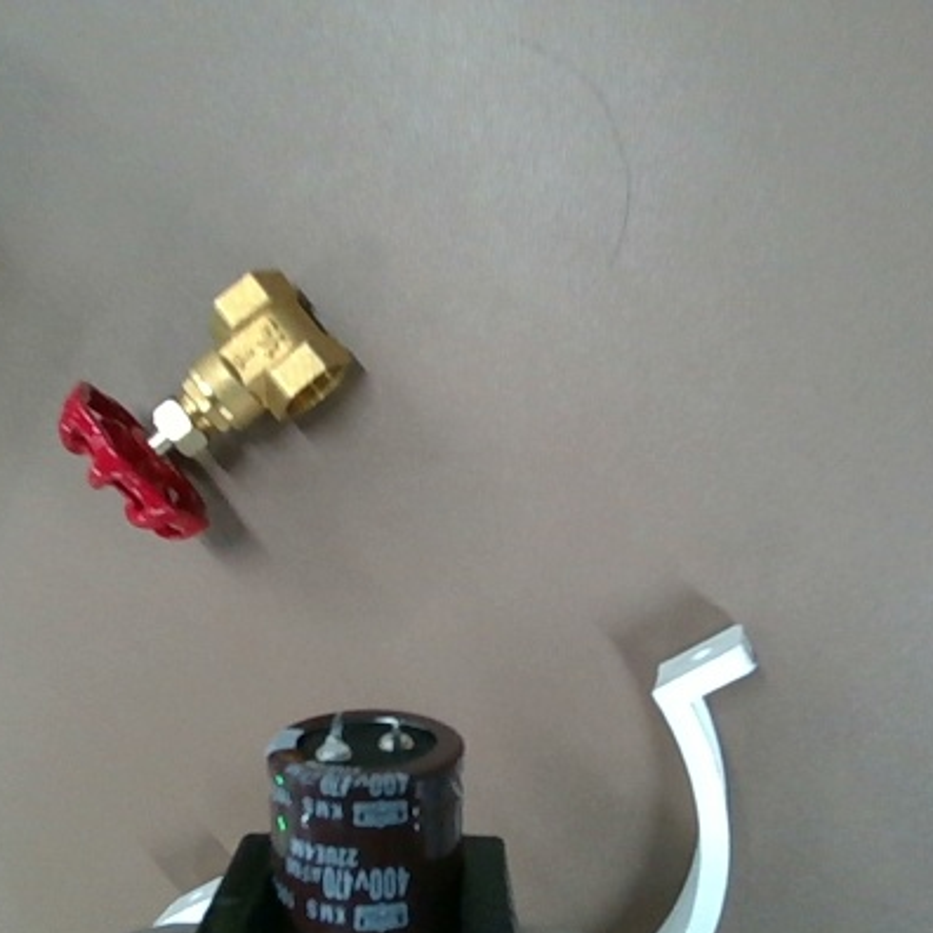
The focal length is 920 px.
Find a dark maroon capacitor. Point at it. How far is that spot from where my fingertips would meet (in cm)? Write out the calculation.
Where the fingertips would meet: pixel (369, 920), depth ≈ 16.4 cm
Dark maroon capacitor: pixel (364, 778), depth ≈ 12.9 cm
Ahead = object depth - fingertip depth = 12.9 - 16.4 = -3.5 cm
Right of the fingertips ≈ 0.1 cm
Down from the fingertips ≈ -3.4 cm
Straight-line distance = sqrt(ahead^2 + right^2 + down^2) = sqrt((-3.5)^2 + 0.1^2 + (-3.4)^2) = 4.9 cm
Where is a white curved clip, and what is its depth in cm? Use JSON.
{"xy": [719, 660], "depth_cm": 22.8}
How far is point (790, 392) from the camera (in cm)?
23.7
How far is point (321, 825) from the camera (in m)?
0.13
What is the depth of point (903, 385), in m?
0.23
